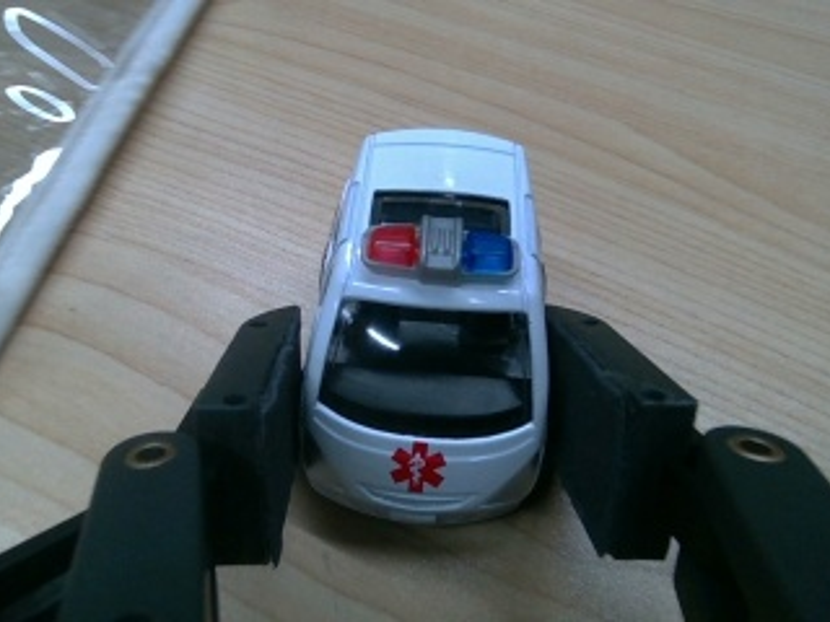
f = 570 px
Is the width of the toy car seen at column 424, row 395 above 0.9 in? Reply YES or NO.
YES
